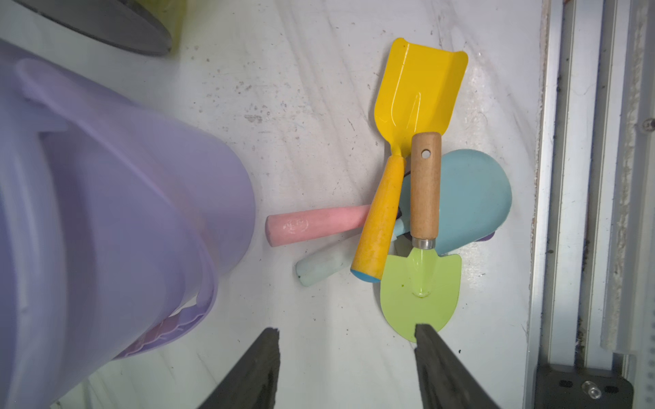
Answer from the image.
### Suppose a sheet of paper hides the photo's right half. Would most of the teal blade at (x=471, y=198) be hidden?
Yes

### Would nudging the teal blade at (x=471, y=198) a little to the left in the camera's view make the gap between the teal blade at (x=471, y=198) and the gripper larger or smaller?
Smaller

